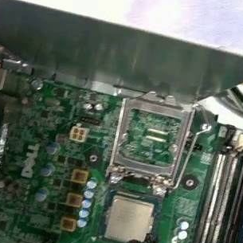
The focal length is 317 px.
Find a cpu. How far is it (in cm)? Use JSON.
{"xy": [131, 218], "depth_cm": 23.5}
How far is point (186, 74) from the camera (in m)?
0.144
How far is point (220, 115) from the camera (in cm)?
24.8
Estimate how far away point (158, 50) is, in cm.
11.6
